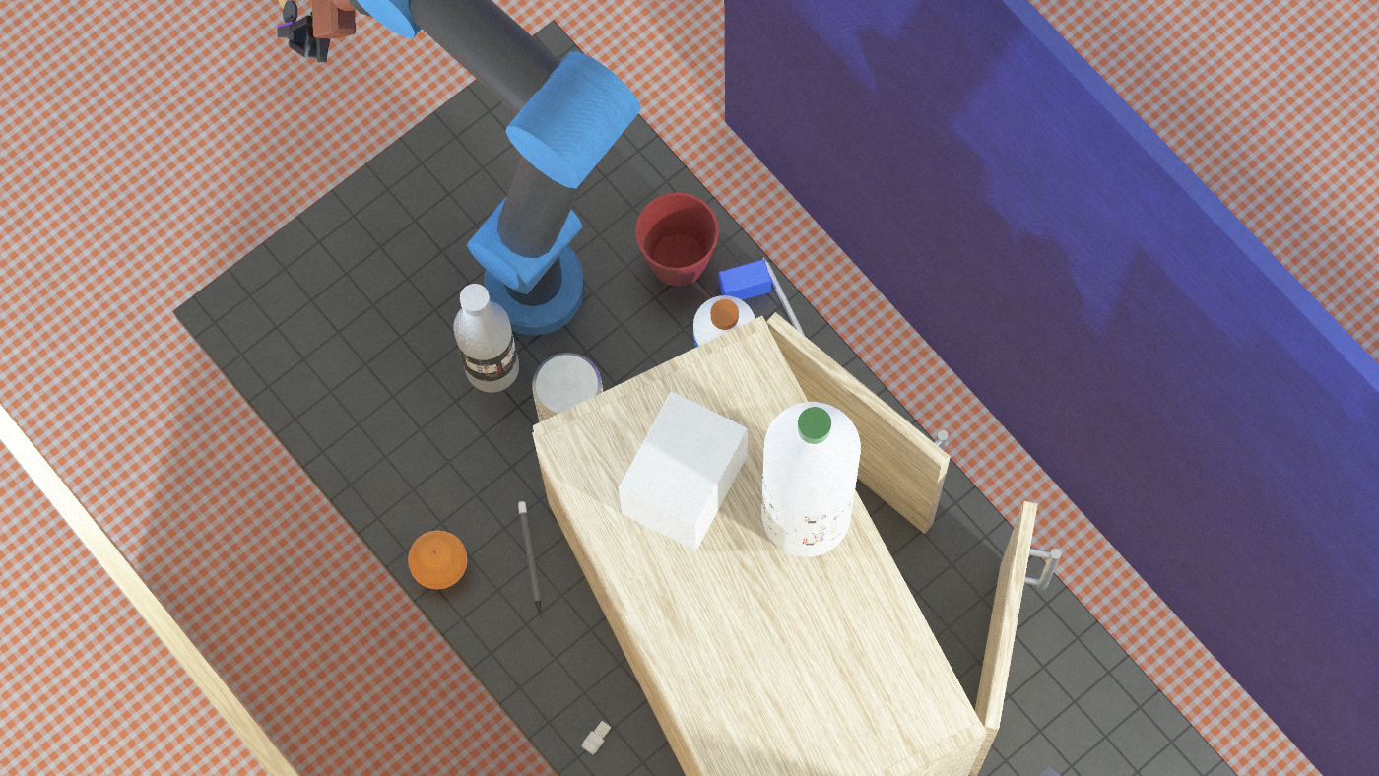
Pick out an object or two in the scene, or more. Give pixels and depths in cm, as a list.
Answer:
- key (289, 10): 292.8 cm
- pen (530, 555): 312.6 cm

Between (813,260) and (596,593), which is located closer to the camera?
(596,593)

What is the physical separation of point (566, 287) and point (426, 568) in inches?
13.93

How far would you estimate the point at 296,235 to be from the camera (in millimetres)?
3249

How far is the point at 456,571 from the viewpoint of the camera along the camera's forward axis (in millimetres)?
3085

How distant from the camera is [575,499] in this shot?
287.3cm

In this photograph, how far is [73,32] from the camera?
4128mm

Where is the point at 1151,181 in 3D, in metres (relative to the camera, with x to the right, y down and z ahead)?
(0.463, -0.207, 2.902)

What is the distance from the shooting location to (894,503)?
3122 millimetres

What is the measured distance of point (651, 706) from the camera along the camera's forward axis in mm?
3071

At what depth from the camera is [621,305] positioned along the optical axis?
3219 millimetres

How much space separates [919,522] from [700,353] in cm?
35.3

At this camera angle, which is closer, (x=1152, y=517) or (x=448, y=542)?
(x=448, y=542)

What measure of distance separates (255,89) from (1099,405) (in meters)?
1.33

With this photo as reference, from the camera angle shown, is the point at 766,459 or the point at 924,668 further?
the point at 924,668

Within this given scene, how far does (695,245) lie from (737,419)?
0.39 m

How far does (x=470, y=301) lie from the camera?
2.98 m

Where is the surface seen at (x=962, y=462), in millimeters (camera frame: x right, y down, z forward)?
(369, 100, 3917)
